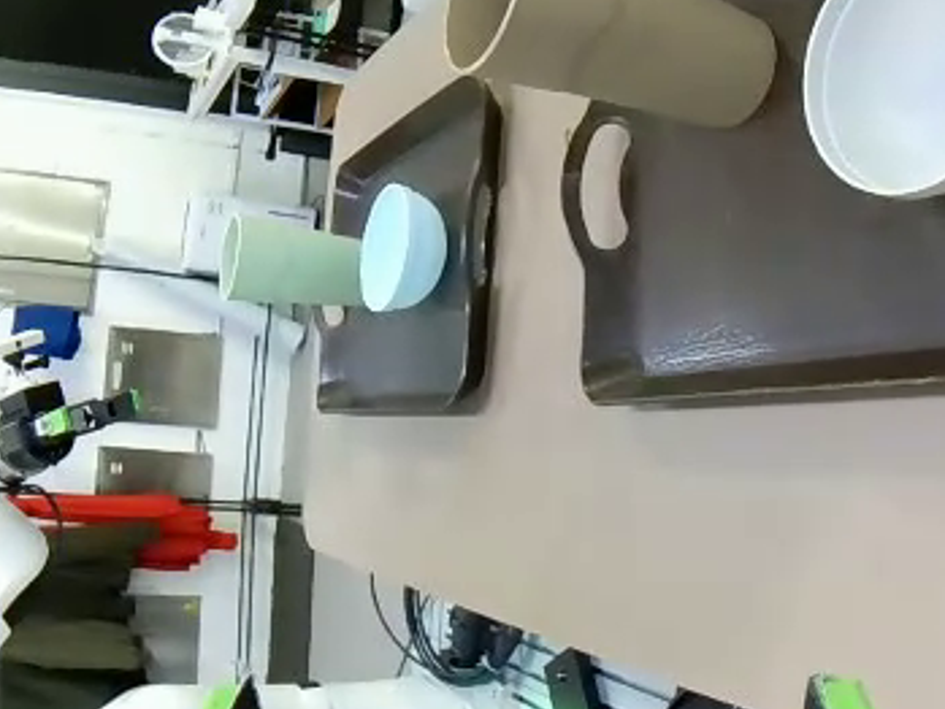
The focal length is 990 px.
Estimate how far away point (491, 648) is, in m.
1.012
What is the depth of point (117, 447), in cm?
412.7
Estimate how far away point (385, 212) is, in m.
0.849
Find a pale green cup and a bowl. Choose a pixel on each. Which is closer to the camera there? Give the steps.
Pale green cup: pixel (274, 261), depth ≈ 91.0 cm
Bowl: pixel (924, 71), depth ≈ 38.8 cm
Comparison: 38.8 < 91.0
Closer: bowl
